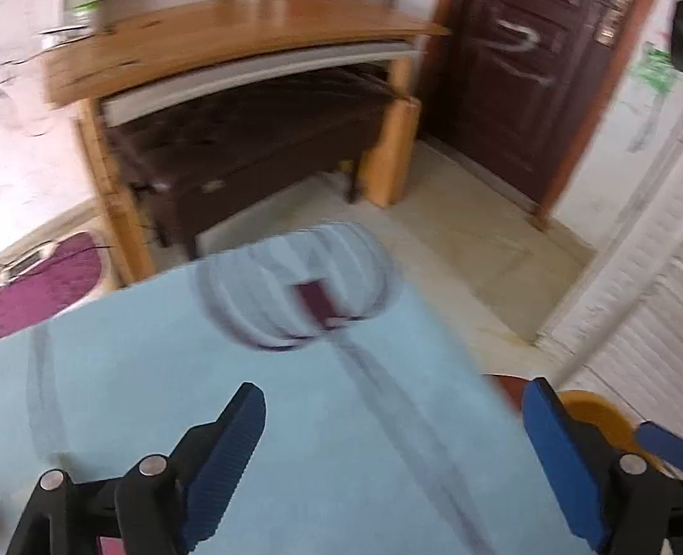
Question: Estimate the distance that separates the spot at (318, 108) and the spot at (537, 272).
A: 2.03 m B: 1.01 m
Answer: B: 1.01 m

Question: Estimate the distance that separates the spot at (251, 39) and the spot at (378, 223).
A: 0.42 m B: 0.86 m
Answer: B: 0.86 m

Question: Estimate the distance that separates the spot at (592, 487) and the spot at (472, 485).
A: 0.15 m B: 0.04 m C: 0.02 m D: 0.07 m
Answer: A: 0.15 m

Question: Need to know the nearer one: the spot at (378, 223) or the spot at (472, 485).
A: the spot at (472, 485) B: the spot at (378, 223)
Answer: A: the spot at (472, 485)

Question: depth of the spot at (251, 39)
A: 0.24 m B: 0.42 m C: 0.14 m D: 0.73 m
Answer: D: 0.73 m

